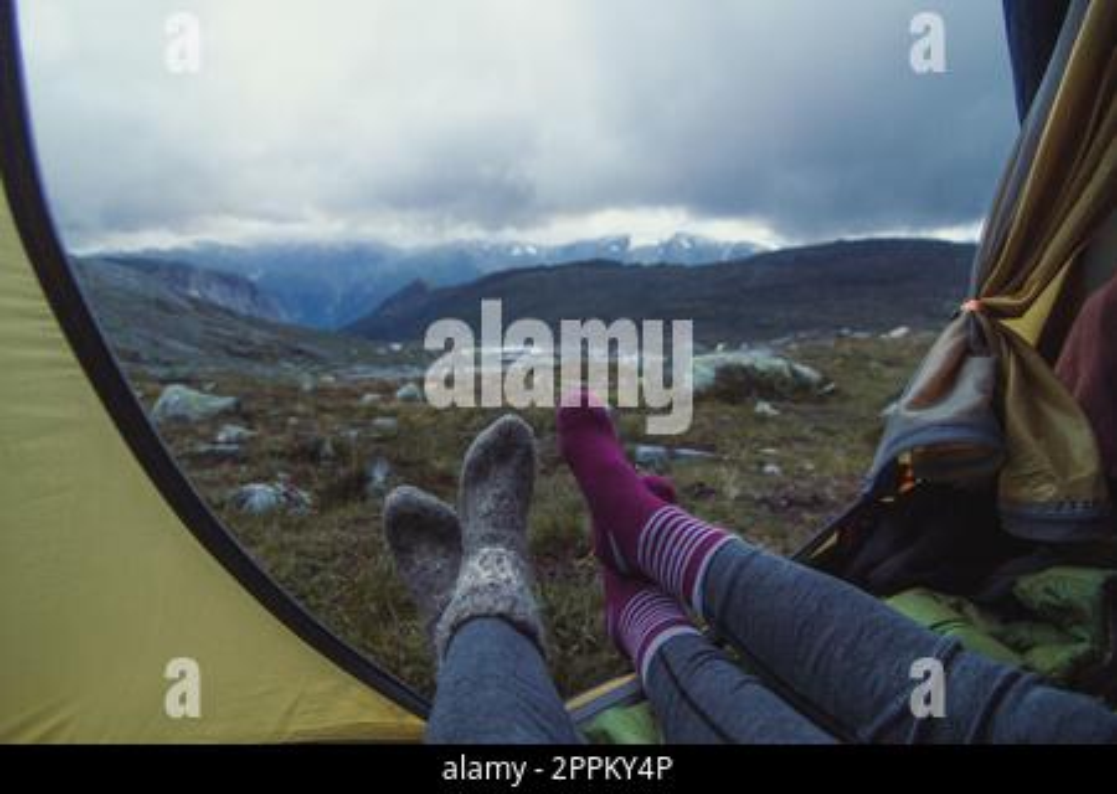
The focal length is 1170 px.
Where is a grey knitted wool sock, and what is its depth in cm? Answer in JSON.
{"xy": [495, 534], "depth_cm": 136.9}
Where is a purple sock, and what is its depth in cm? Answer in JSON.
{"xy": [631, 507], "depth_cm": 135.3}
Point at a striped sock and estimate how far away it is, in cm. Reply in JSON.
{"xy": [641, 619], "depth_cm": 126.6}
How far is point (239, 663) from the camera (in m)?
1.252
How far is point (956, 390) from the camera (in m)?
1.290
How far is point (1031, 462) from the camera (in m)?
1.245
